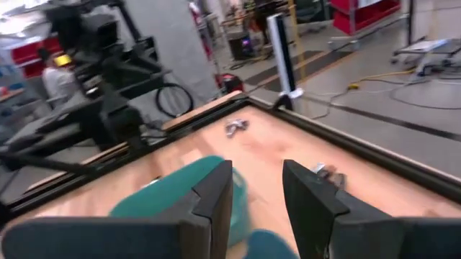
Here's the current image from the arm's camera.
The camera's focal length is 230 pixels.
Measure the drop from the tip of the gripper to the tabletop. About 0.231 m
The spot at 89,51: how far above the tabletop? About 0.302 m
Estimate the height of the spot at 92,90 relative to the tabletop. About 0.243 m
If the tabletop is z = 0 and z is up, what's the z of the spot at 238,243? About 0.000 m
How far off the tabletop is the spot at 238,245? About 0.000 m
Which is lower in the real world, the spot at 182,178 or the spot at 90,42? The spot at 182,178
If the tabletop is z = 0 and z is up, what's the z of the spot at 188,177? About 0.062 m
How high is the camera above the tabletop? About 0.300 m
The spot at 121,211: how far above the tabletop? About 0.072 m
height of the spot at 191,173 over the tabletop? About 0.065 m
